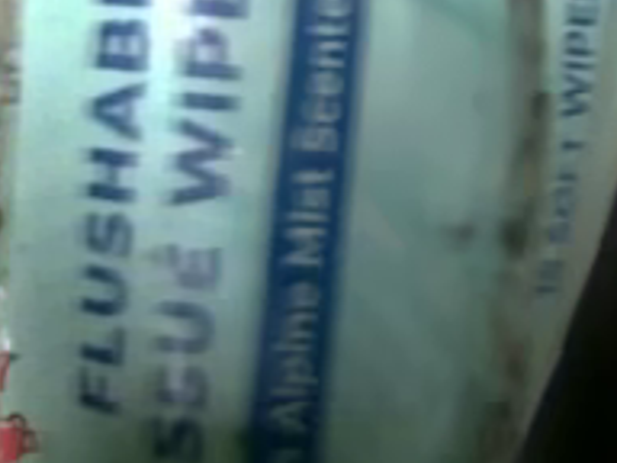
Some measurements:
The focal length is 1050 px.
Prompt: Give the depth of the spot at (120, 252) relative to the camera. Use a full sentence.
Response: Relative to the camera, the spot at (120, 252) sits at a depth of 0.070 m.

Prompt: Is the spot at (300, 297) in excess of 0.1 m from the lens? True or false?
Response: false

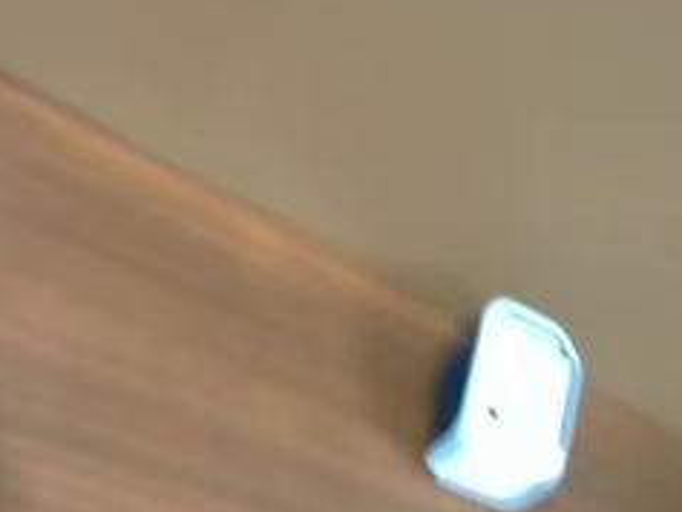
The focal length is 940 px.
Prompt: Give the depth of the spot at (476, 346) relative to the camera. Use a full sentence.
Response: Relative to the camera, the spot at (476, 346) sits at a depth of 0.678 m.

Prompt: Is the spot at (199, 237) in excess of 2 m from the lens? True or false?
Response: false

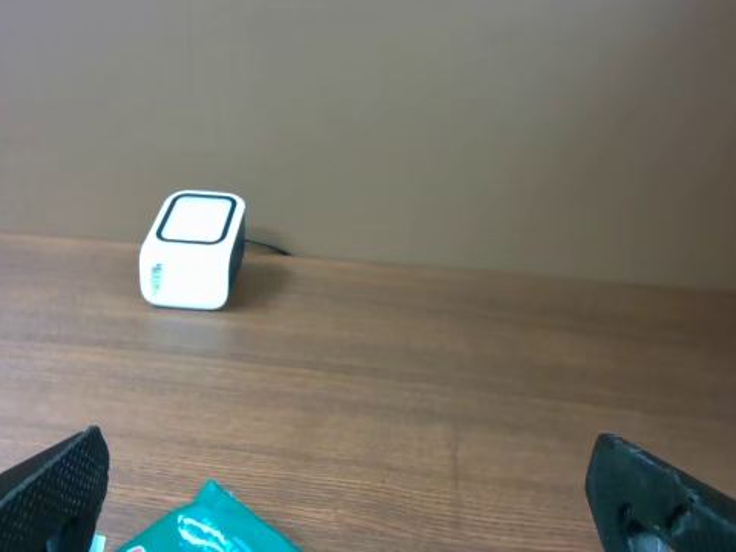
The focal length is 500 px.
Prompt: Give the depth of the spot at (128, 390) relative to the camera. Use a full sentence.
Response: Relative to the camera, the spot at (128, 390) sits at a depth of 0.381 m.

Prompt: Is the spot at (121, 528) in excess of 0.58 m from the lens? True or false?
Response: false

